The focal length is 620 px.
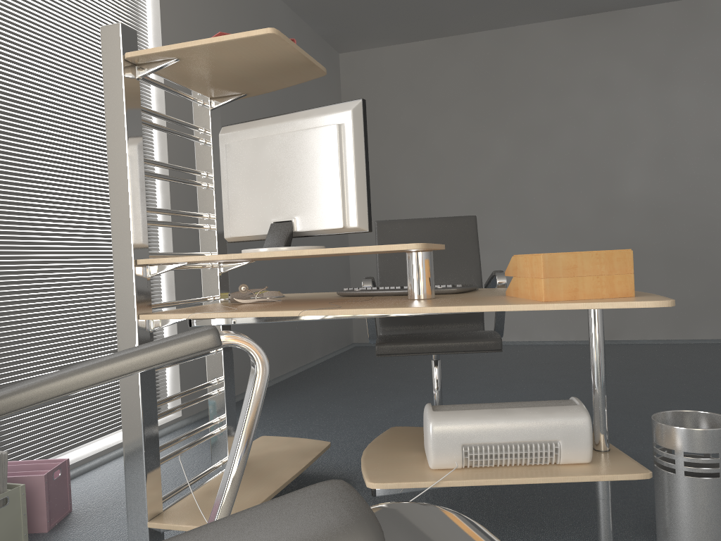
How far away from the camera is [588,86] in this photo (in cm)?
568

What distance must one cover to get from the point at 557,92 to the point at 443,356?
2.65m

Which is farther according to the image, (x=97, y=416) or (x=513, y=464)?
(x=97, y=416)

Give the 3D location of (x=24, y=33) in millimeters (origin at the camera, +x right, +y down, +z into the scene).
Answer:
(-1404, -991, 2612)

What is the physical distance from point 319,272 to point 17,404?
16.3 ft

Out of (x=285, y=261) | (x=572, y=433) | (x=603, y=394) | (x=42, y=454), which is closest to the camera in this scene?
(x=572, y=433)

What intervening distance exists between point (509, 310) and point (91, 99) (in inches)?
95.2

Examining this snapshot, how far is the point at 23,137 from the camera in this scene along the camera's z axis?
258cm

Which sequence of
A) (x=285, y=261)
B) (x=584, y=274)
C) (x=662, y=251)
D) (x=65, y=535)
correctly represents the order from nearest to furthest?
(x=584, y=274) → (x=65, y=535) → (x=285, y=261) → (x=662, y=251)

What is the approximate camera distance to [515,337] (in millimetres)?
5931

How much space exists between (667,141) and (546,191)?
1.10 m

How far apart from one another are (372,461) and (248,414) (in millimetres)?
1193

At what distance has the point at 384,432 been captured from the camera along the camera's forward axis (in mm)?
2075

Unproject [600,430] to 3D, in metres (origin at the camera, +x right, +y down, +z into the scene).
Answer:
(0.68, 0.45, 1.76)

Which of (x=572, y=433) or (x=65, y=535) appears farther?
(x=65, y=535)

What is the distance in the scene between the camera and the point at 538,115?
5.82 metres

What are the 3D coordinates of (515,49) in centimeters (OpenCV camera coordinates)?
(145, -207, 586)

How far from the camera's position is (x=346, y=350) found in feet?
19.9

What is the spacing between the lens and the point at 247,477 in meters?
2.12

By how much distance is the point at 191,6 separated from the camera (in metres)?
3.73

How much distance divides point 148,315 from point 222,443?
0.70 meters

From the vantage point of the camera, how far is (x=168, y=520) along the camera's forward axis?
1787 millimetres
